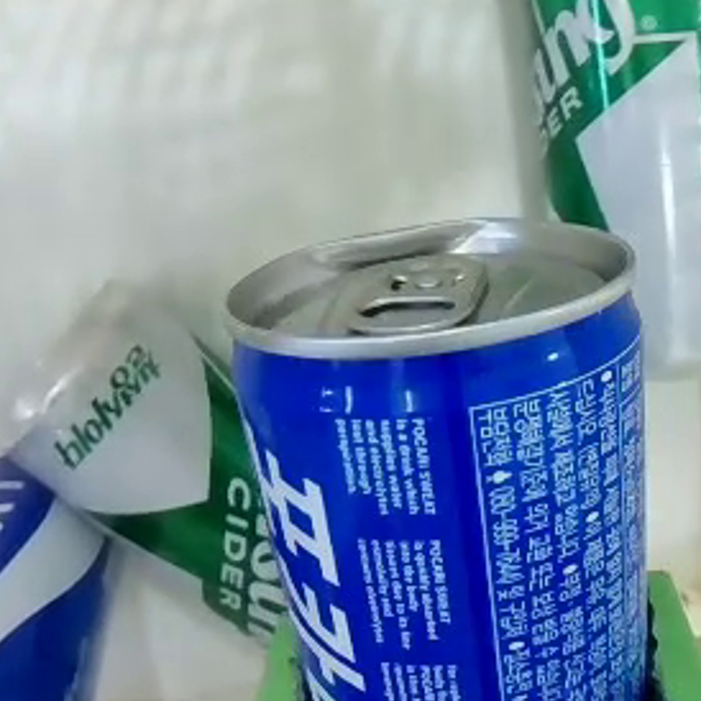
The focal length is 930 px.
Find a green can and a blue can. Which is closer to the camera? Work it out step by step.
Green can: pixel (638, 70), depth ≈ 20.4 cm
Blue can: pixel (461, 533), depth ≈ 10.1 cm
Comparison: 10.1 < 20.4
Closer to the camera: blue can
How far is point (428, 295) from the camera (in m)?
0.110
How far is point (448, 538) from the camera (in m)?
0.101
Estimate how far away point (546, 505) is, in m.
0.103
